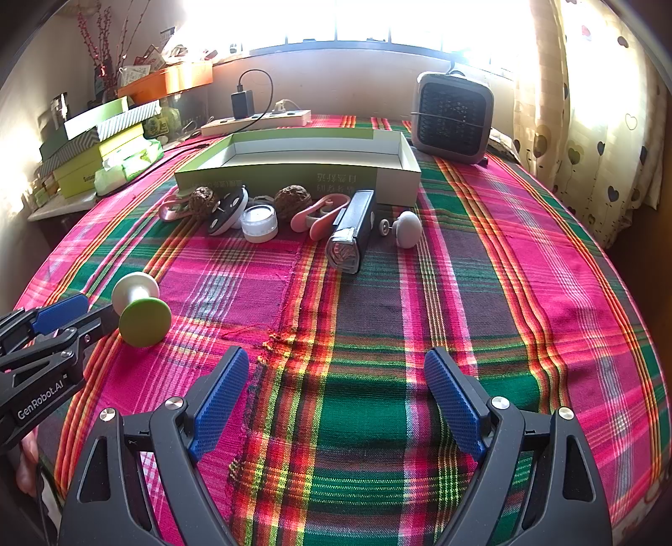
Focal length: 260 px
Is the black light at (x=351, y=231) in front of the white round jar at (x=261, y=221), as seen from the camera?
yes
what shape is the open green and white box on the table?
It's rectangular.
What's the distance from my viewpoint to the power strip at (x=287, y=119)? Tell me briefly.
Somewhere near 45.2 cm.
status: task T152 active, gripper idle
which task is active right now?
The active task is T152.
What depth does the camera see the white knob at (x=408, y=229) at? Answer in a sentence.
It's roughly 17.0 cm from the lens.
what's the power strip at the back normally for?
powering several devices from one outlet
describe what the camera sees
A two-jaw gripper with blue pads faces a table with a bright plaid cloth, holding an open box and a row of small items, with a window and a heart-patterned curtain behind.
